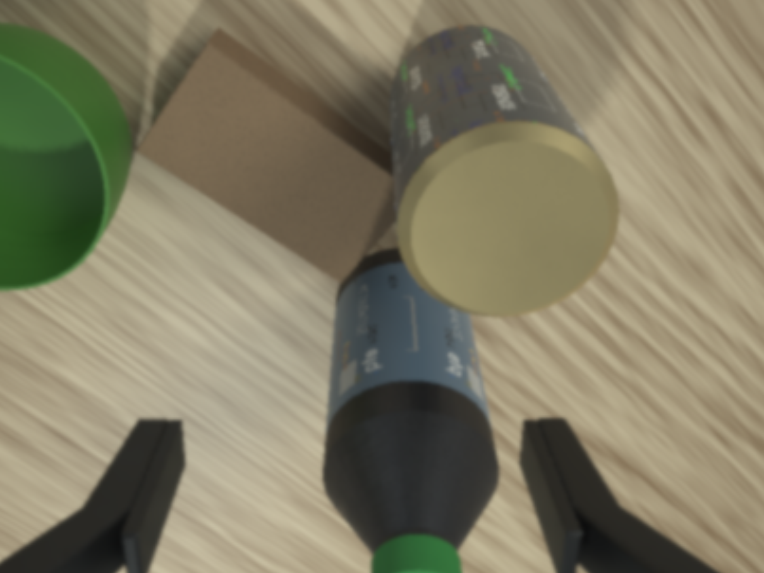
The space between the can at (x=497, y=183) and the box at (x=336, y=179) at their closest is 0.006 meters.
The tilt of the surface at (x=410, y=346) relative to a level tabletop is 90 deg.
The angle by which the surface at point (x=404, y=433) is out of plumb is 31 deg.
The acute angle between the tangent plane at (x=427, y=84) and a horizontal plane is 90 deg.
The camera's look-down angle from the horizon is 57 deg.
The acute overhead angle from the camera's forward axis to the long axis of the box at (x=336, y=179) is 51 deg.
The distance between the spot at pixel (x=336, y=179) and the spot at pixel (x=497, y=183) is 0.118 meters.
